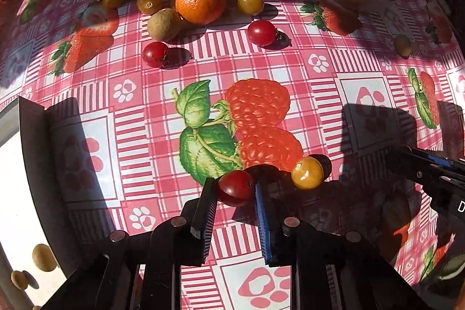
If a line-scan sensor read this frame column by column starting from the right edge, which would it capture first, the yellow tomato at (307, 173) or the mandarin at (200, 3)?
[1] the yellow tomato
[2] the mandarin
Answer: 1
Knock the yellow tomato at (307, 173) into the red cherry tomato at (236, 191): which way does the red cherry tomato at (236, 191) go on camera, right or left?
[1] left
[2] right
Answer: 1
